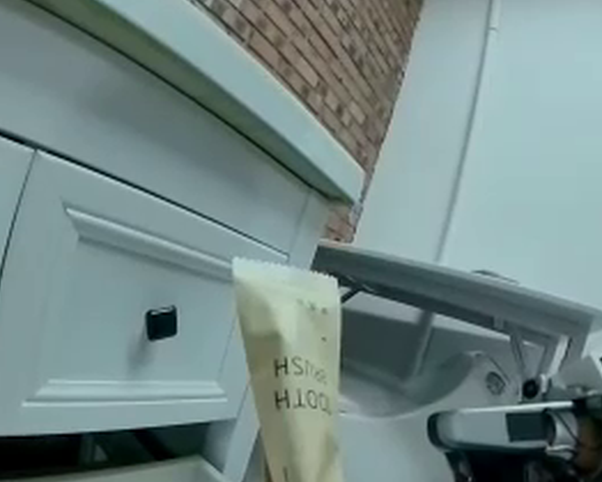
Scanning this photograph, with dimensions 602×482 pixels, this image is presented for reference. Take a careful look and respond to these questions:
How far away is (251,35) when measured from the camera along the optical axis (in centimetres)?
90.2

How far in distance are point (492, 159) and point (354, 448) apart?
3.696 ft

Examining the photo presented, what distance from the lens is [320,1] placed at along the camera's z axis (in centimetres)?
108.1

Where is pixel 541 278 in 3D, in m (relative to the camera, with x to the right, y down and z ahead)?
(0.783, 0.093, 1.012)

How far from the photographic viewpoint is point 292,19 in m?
1.005

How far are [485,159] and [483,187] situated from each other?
0.375ft

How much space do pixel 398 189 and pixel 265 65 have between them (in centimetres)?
70.0

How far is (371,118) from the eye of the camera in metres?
1.393

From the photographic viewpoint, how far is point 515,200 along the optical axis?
1.136m

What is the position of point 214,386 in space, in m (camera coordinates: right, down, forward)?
(-0.101, 0.167, 0.369)

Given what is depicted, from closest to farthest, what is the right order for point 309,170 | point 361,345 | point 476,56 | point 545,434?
point 545,434
point 309,170
point 361,345
point 476,56

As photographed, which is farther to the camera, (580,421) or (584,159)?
(584,159)

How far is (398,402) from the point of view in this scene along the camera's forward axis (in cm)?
70.3

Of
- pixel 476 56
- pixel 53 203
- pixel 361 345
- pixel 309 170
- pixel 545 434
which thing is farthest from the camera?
pixel 476 56

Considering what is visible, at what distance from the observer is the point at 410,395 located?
0.767 m

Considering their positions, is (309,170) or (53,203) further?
(309,170)

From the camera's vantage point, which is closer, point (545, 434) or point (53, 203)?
point (545, 434)

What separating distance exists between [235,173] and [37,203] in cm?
18.7

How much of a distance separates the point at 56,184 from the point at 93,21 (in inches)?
4.72

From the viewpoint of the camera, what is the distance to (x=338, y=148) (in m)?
0.431

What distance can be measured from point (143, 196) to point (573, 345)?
0.712m

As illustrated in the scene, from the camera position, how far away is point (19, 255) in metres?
0.209

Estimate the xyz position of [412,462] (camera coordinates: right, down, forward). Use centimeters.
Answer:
(23.2, 43.6, 58.6)
